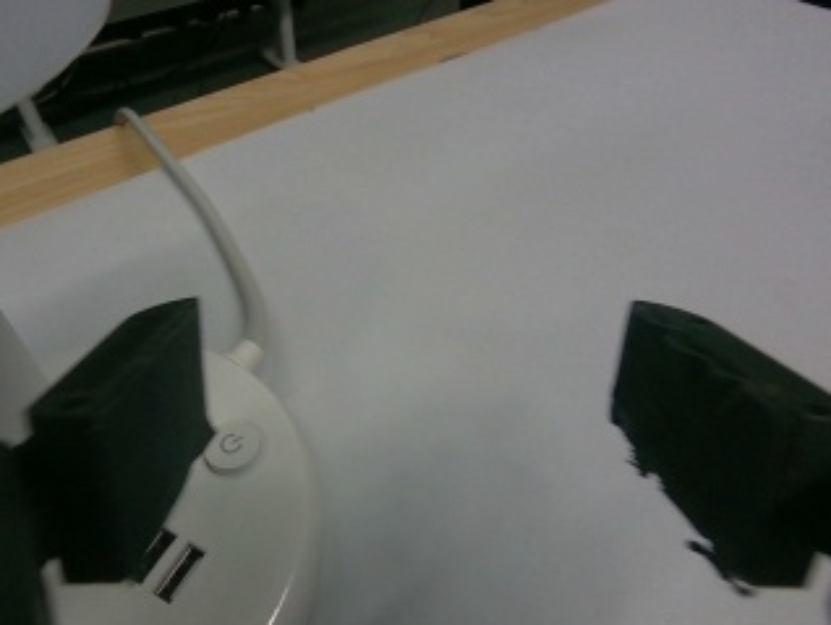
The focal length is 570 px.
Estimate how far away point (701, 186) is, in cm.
28.1
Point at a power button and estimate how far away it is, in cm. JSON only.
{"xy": [233, 448], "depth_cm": 15.2}
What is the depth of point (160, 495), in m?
0.079
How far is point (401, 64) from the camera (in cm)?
39.6
